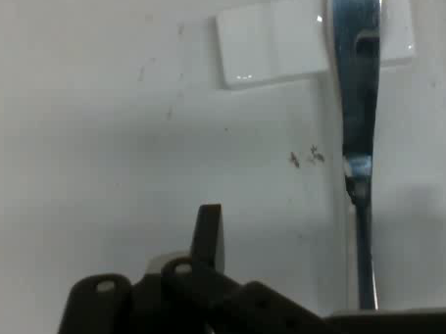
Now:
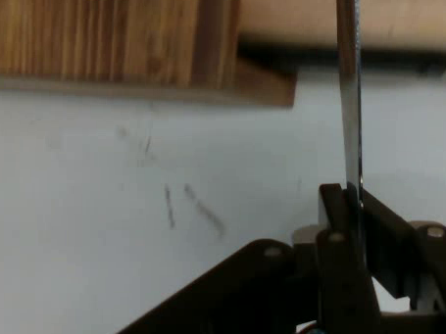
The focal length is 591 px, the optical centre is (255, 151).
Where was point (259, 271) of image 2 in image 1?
moved
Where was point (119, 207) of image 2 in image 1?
out of view
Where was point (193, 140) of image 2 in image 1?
out of view
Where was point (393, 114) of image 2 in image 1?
out of view
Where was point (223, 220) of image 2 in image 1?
out of view
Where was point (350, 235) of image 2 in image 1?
on the gripper
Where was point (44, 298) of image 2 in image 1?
out of view
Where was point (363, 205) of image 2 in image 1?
moved
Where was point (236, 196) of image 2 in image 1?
out of view
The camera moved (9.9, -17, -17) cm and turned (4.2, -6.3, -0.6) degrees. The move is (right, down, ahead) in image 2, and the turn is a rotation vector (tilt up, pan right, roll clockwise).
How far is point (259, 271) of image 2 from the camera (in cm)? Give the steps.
Same point in image 1: it moved, so can't triangulate
Estimated depth ≈ 13.4 cm
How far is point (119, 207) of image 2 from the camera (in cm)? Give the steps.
Same point in image 1: out of view, so can't triangulate
Estimated depth ≈ 41.6 cm
